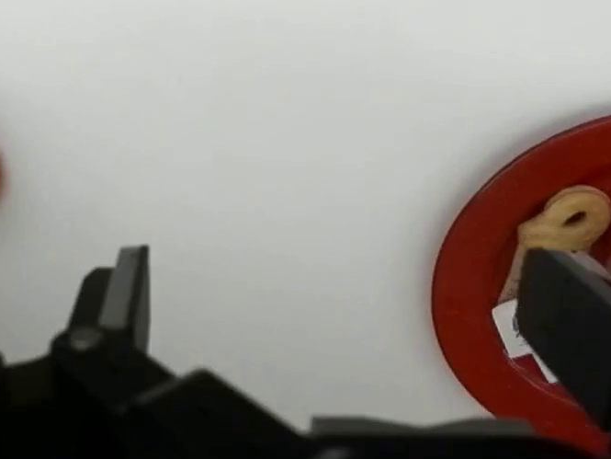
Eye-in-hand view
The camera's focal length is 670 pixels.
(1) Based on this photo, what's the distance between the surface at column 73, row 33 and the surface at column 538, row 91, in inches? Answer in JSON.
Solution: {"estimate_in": 12.2}
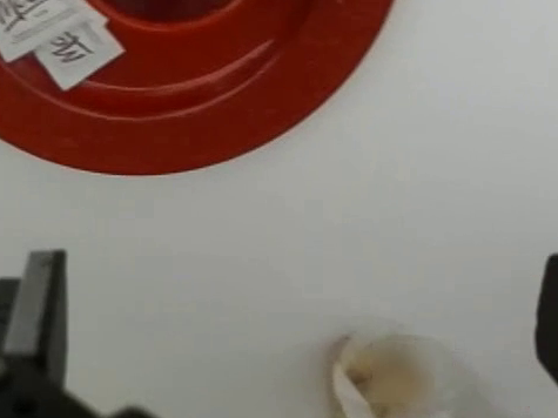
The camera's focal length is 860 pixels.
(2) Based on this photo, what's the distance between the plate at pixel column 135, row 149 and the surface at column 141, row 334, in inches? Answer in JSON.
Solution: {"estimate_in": 6.6}
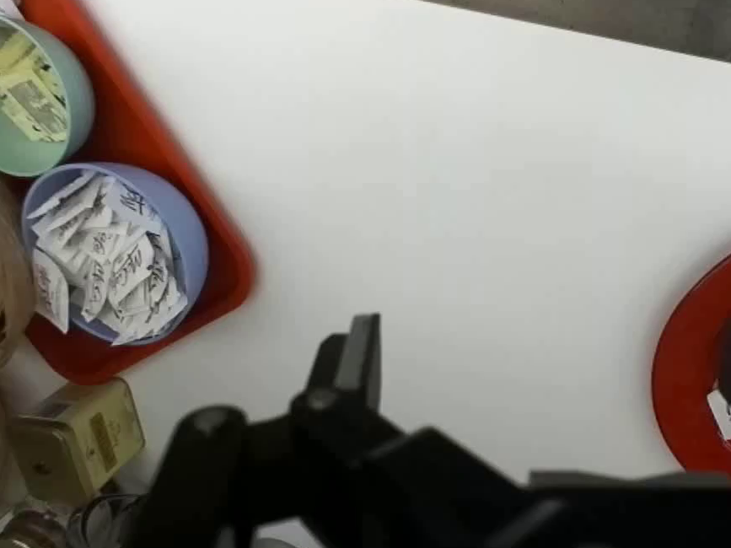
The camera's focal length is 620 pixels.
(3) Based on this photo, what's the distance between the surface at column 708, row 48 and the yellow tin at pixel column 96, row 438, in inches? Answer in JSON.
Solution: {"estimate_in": 45.6}
